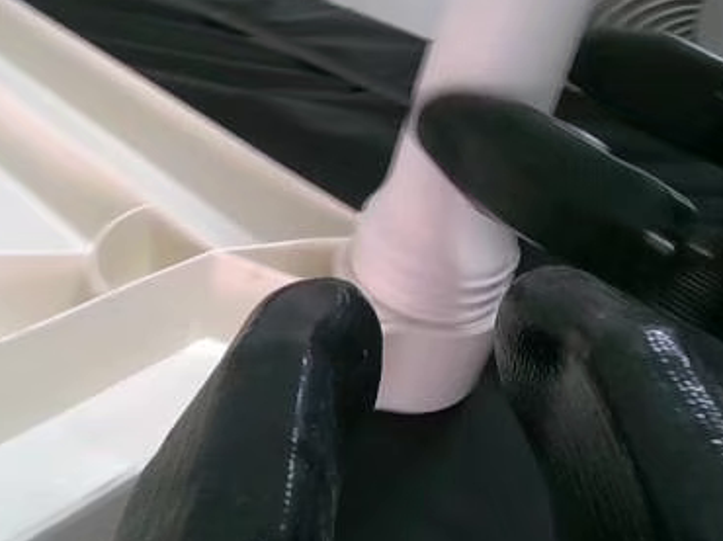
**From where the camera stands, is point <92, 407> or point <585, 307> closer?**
point <585, 307>

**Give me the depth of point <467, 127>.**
0.186m

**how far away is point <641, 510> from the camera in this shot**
0.062m

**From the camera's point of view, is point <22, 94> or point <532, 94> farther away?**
point <22, 94>

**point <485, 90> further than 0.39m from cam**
no

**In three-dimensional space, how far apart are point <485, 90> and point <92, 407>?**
0.119m

